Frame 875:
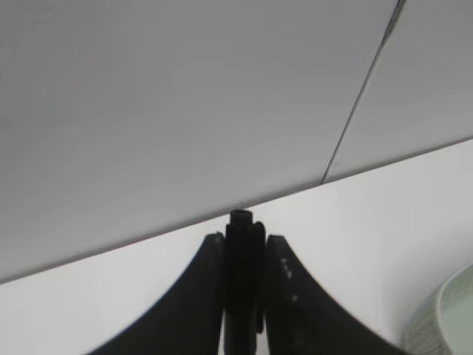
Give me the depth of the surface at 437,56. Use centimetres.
27.8
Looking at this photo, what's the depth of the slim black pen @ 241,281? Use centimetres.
10.8
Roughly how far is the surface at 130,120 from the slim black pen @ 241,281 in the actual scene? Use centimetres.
13.9
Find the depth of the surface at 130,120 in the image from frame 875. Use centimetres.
21.5
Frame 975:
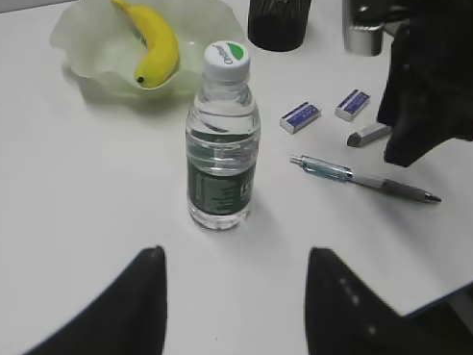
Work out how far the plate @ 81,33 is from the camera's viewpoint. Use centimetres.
55.6
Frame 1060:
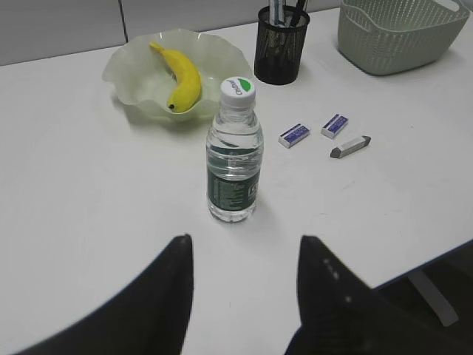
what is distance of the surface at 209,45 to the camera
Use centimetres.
61.0
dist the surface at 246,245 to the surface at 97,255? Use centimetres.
15.9
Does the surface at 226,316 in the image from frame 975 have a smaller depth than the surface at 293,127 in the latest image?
yes
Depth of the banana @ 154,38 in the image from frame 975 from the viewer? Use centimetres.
55.1
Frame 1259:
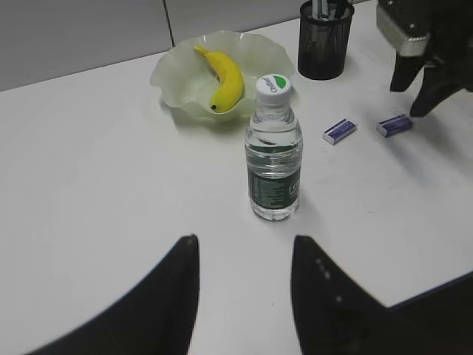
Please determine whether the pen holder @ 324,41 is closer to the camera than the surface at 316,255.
no
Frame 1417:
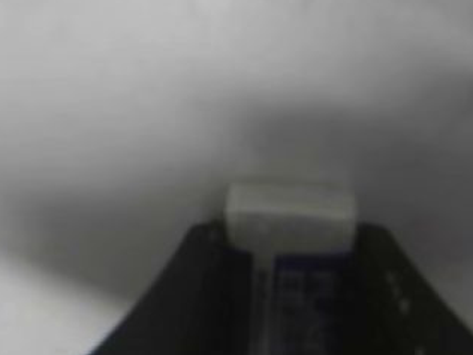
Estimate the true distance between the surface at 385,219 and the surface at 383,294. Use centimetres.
2.8
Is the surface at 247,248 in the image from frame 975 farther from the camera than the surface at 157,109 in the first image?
yes
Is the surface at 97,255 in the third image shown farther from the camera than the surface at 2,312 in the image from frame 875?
yes
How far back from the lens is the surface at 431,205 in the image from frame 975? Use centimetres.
46.0
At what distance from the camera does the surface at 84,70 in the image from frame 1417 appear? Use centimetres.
11.9
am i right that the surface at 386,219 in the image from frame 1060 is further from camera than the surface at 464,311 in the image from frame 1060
no
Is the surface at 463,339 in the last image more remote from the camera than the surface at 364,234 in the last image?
no
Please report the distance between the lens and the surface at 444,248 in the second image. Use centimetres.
42.9
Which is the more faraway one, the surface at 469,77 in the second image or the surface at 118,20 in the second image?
surface at 118,20 in the second image
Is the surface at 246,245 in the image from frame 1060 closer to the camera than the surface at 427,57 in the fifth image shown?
no
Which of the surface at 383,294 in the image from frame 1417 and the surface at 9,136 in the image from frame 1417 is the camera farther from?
surface at 9,136 in the image from frame 1417
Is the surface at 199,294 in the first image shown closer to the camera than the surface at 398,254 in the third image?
yes
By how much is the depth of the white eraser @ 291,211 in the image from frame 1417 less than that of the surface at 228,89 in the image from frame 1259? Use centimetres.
41.2
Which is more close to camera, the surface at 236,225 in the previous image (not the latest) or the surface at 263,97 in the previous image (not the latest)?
surface at 263,97 in the previous image (not the latest)
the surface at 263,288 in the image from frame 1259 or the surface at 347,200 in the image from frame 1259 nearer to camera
surface at 263,288 in the image from frame 1259
